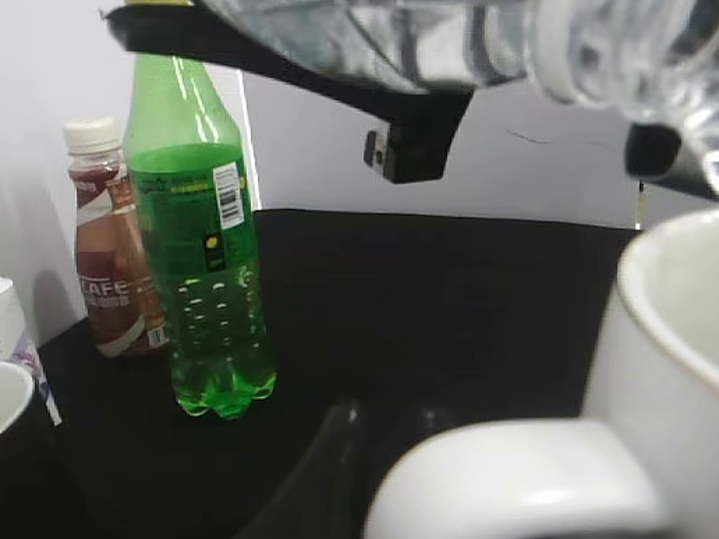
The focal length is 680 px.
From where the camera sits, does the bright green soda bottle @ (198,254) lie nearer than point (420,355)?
Yes
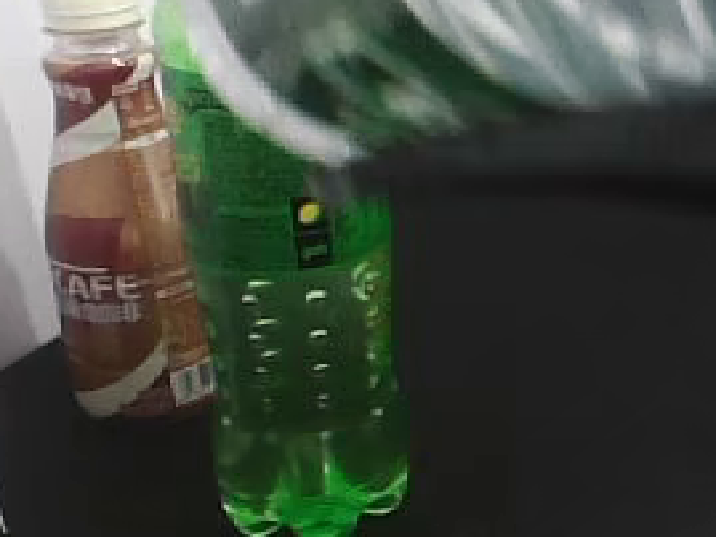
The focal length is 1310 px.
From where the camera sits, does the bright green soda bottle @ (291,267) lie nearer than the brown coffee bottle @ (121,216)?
Yes
